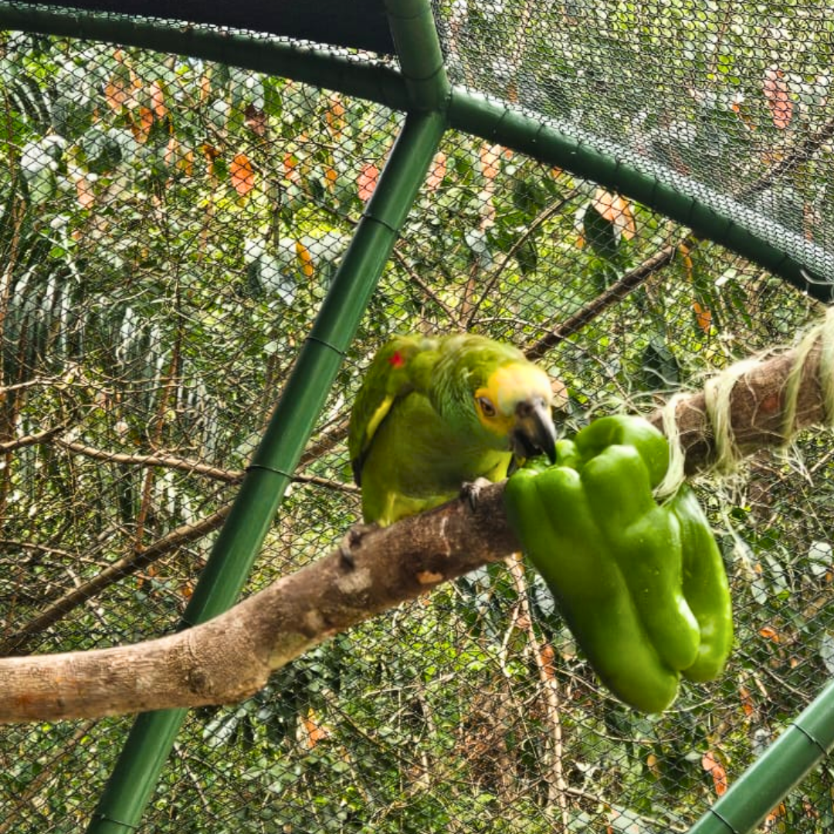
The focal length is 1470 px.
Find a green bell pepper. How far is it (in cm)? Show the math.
Location: (625, 561)
Edge pixels: (570, 441), (675, 696)
Size in pixels = √((675 − 570)² + (696 − 441)²) = 276 px
Real size ≈ 14.0 cm
Distance = focal length × real size / size in pixels = 1470 × 14.0 / 276 = 74.6 cm
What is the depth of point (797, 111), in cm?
102.0
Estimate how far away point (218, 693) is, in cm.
89.5
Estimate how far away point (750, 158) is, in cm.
106.8
